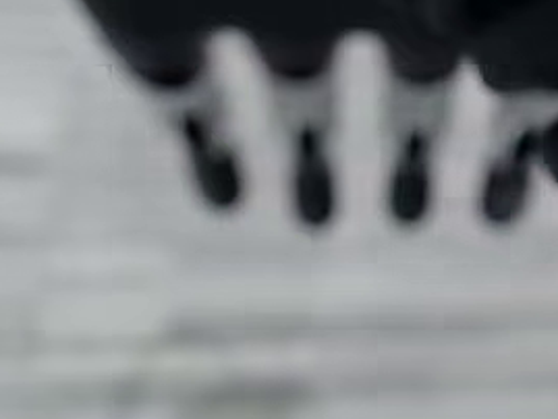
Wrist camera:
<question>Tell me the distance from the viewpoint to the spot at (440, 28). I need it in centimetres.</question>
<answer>about 8.8 cm</answer>
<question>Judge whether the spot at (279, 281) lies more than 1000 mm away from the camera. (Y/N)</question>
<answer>N</answer>
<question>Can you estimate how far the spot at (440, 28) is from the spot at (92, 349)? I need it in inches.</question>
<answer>about 21.8 in</answer>
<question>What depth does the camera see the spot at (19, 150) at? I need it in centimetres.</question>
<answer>about 65.9 cm</answer>
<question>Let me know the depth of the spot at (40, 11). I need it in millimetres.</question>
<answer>about 715 mm</answer>
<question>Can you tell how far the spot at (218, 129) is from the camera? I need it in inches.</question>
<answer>about 6.2 in</answer>
